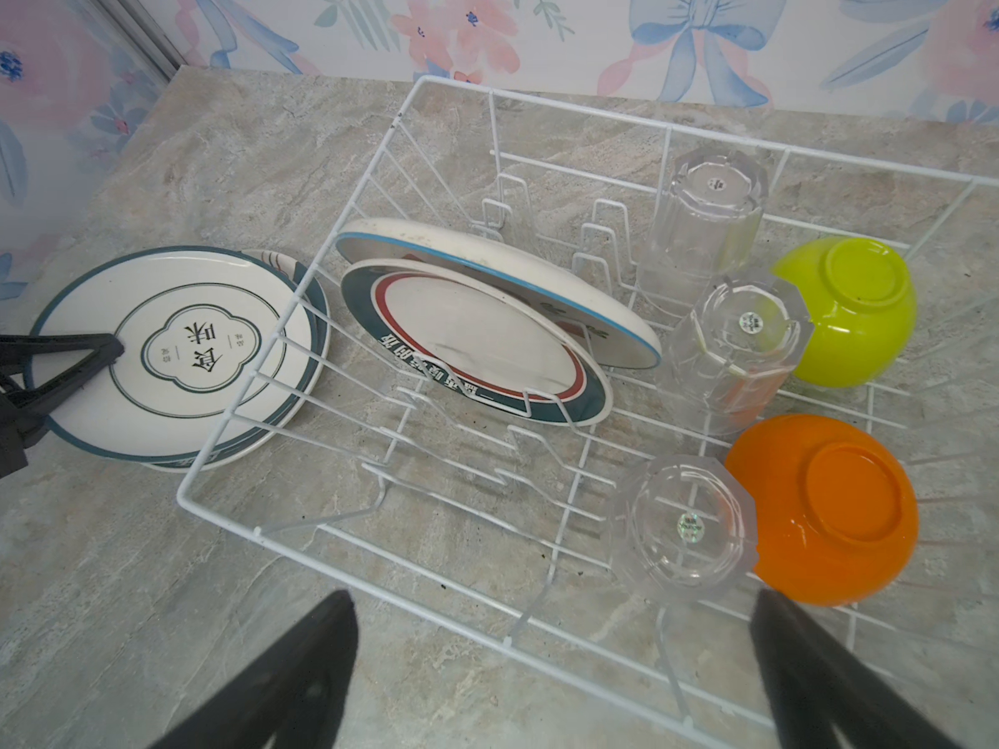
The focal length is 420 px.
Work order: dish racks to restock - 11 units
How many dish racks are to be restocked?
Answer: 11 units
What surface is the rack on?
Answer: A grey, stone-patterned surface
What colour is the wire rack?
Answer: White
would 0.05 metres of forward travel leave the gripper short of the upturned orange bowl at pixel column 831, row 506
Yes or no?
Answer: yes
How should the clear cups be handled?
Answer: Grip them gently around the sides and lift straight up so they don't slip or crack.
